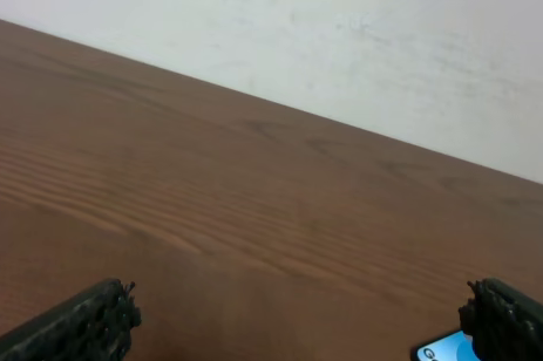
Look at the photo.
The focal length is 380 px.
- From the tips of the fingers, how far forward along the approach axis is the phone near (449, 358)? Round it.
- 13 centimetres
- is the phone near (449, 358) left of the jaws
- no
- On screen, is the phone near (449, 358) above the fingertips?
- no
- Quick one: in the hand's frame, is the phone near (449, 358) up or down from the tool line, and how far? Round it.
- down by 19 centimetres
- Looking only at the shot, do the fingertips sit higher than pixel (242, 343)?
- yes
